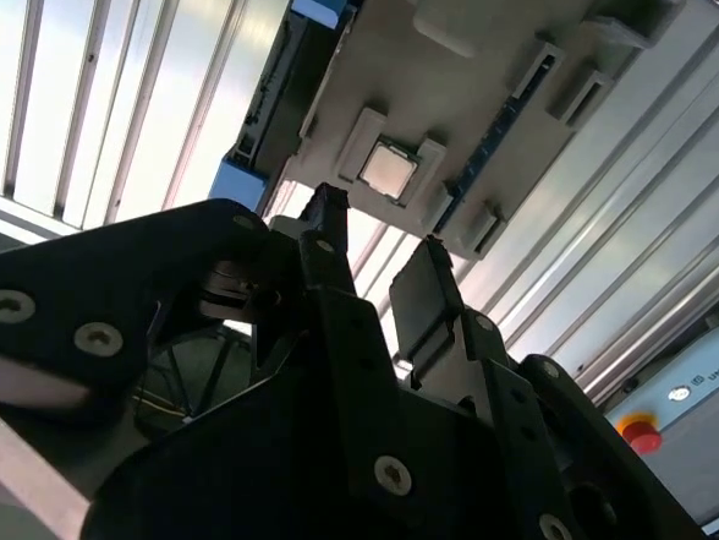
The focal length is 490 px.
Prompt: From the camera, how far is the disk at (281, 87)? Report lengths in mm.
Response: Roughly 184 mm.

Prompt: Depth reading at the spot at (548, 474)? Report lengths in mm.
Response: Roughly 79 mm.

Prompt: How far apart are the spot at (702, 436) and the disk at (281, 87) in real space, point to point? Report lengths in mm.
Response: Roughly 495 mm.

